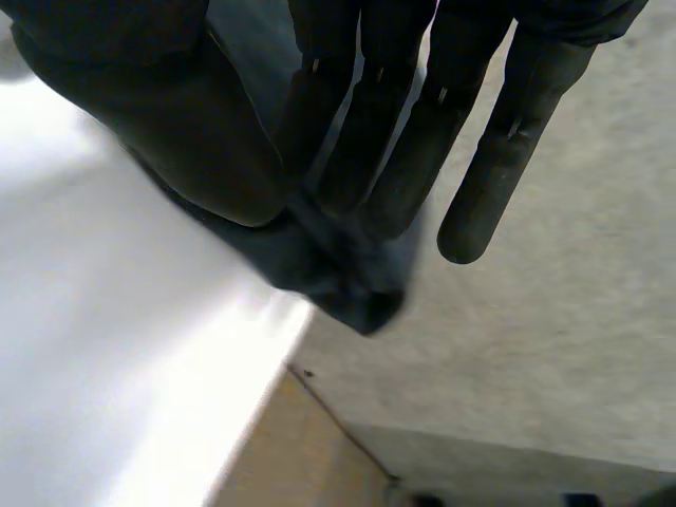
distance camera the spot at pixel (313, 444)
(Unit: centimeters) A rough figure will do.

~111 cm.

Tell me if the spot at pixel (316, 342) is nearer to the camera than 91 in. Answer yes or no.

Yes.

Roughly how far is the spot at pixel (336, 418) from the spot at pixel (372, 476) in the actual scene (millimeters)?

~223 mm.

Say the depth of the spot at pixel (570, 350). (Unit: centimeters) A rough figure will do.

~81 cm.

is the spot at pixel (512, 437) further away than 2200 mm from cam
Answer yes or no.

No.

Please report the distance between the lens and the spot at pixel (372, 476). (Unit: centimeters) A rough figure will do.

~127 cm.

